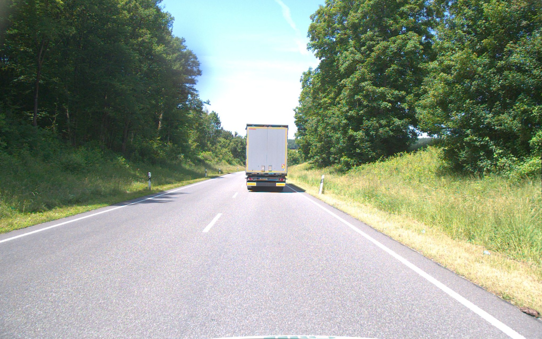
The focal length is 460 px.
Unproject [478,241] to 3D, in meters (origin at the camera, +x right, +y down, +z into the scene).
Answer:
(4.39, 1.55, 9.85)

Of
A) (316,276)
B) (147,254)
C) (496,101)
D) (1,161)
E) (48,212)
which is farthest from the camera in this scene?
(1,161)

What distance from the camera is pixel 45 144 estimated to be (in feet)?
104

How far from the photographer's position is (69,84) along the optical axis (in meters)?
45.2

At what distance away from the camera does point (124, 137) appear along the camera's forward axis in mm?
57444

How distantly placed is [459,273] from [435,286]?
0.91 meters

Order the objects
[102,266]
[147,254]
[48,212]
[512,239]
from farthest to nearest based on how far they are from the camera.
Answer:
[48,212]
[512,239]
[147,254]
[102,266]

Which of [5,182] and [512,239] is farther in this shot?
[5,182]

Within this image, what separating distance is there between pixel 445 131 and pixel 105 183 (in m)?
19.4

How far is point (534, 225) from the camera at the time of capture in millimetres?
8957

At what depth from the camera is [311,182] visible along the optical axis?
4190cm

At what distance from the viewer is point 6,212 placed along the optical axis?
13.7 metres

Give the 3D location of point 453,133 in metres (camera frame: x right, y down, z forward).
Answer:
(7.92, -1.42, 20.22)

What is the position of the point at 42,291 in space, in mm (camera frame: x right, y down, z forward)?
(-2876, 1461, 5630)

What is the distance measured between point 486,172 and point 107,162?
108 feet

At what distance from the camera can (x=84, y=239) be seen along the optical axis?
9.46 m

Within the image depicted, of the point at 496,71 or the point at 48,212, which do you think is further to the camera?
the point at 496,71

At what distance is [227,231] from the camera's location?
10.8 m

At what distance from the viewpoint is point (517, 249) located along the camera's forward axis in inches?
337

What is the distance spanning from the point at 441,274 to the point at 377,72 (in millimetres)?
34157

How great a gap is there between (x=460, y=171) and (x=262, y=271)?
1633cm

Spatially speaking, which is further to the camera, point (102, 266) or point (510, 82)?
point (510, 82)

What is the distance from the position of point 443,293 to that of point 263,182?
74.3 feet
